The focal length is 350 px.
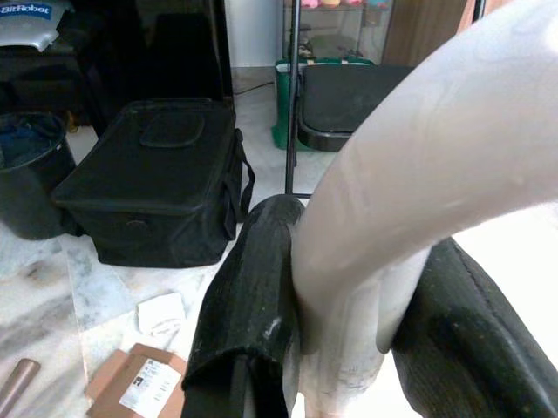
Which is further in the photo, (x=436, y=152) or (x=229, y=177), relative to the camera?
(x=229, y=177)

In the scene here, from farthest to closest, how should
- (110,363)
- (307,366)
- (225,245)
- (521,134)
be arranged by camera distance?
(225,245) → (110,363) → (307,366) → (521,134)

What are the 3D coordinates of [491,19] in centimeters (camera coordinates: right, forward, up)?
(3.9, 6.4, 3.4)

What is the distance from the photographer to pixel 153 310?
81.6 cm

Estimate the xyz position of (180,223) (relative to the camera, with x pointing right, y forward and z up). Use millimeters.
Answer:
(-217, 769, -41)

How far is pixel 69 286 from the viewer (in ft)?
2.83

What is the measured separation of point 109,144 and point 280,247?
94.3 cm

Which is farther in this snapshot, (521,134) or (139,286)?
(139,286)

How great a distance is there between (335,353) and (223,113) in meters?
0.98

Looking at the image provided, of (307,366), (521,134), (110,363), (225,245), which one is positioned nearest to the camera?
(521,134)

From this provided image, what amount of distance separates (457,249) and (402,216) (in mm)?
13

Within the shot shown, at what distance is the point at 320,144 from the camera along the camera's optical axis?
0.68 m

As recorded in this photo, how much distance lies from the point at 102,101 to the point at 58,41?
0.17 m

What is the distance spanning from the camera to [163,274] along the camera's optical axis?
0.89 meters

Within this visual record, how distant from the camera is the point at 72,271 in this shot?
892mm

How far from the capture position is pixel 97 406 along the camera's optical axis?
0.67m

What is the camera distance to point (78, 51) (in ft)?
2.74

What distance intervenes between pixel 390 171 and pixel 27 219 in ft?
3.49

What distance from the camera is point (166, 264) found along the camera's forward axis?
882 millimetres

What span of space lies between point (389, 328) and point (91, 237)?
2.961ft

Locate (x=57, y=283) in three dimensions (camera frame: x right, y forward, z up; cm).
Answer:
(-55.0, 87.0, -19.5)

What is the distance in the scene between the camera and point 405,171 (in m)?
0.06

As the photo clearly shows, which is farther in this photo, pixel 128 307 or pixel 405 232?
pixel 128 307
